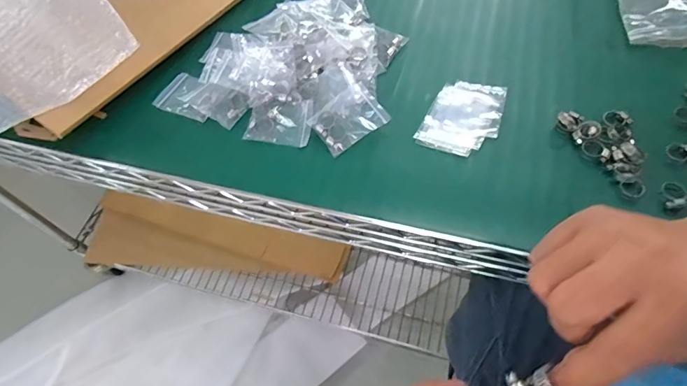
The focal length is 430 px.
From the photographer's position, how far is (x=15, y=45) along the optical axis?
503 mm

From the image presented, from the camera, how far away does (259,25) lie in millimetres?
561

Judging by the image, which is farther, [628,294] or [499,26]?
[499,26]

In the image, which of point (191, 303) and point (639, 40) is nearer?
point (639, 40)

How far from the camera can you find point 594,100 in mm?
485

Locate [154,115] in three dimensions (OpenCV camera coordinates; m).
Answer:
(-0.230, -0.094, 0.524)

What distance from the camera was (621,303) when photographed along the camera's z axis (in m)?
0.202

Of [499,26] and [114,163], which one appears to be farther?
[499,26]

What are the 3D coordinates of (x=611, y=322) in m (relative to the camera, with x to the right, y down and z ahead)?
(0.126, 0.061, 0.204)

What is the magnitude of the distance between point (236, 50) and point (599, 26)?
46.1 centimetres

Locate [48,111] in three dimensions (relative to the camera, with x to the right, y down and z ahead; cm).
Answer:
(-33.7, -9.3, 49.2)

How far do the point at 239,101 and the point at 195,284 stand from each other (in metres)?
0.559

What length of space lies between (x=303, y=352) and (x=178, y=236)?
40.0 cm

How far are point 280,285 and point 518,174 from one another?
1.988ft

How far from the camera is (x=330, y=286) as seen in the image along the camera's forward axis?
914mm

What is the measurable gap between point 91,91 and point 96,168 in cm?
9.4

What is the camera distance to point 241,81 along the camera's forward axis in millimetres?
519

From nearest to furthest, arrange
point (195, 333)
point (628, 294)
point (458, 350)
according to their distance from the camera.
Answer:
point (628, 294) < point (458, 350) < point (195, 333)

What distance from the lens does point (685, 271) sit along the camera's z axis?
19.7 cm

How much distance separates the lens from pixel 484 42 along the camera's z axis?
557mm

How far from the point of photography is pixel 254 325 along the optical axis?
1.002m

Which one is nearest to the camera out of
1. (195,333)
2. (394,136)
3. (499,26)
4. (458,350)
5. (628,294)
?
(628,294)
